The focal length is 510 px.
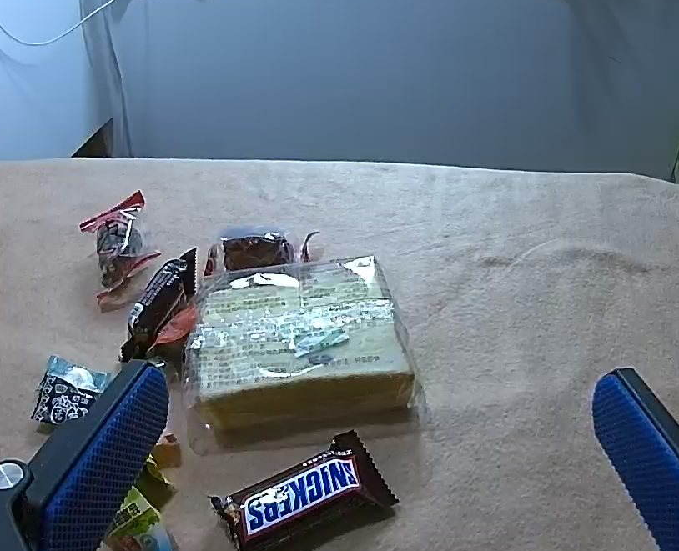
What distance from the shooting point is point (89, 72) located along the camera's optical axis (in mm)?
799

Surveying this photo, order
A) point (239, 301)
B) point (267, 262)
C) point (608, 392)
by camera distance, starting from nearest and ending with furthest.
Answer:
point (608, 392)
point (239, 301)
point (267, 262)

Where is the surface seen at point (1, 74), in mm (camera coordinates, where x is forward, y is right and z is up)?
(569, -483, 264)

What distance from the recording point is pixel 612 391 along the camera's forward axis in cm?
9.8

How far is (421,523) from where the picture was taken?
21.0 cm

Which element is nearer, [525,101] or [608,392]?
[608,392]

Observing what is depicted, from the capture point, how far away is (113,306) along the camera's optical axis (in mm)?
325

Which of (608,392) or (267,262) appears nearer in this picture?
(608,392)

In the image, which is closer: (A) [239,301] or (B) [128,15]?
(A) [239,301]

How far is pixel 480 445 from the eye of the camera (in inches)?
9.43

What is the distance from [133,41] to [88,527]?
91.4 cm

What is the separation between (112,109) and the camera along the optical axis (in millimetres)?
878

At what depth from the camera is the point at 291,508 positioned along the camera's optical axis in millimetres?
200

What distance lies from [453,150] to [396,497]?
0.743m

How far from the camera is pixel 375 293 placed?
271mm

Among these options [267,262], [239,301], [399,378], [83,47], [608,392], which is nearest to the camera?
[608,392]

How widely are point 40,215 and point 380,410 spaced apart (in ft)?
1.149

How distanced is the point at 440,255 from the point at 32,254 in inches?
12.70

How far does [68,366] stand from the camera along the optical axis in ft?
0.889

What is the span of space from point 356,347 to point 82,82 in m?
0.797

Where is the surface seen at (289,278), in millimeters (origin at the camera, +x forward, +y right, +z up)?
(284, -28, -2)

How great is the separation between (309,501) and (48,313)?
230 millimetres

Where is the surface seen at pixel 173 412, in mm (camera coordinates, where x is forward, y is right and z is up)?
(260, -89, -74)
